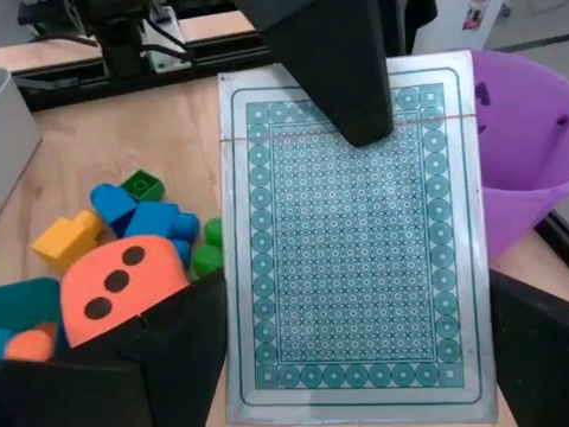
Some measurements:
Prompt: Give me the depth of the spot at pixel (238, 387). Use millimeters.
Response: 96 mm.

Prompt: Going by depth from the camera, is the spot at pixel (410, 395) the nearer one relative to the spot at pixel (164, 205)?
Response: Yep.

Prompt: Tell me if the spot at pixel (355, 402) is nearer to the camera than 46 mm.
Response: Nope.

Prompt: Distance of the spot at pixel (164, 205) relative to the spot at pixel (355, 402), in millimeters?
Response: 319 mm.

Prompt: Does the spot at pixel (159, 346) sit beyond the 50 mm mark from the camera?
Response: Yep.

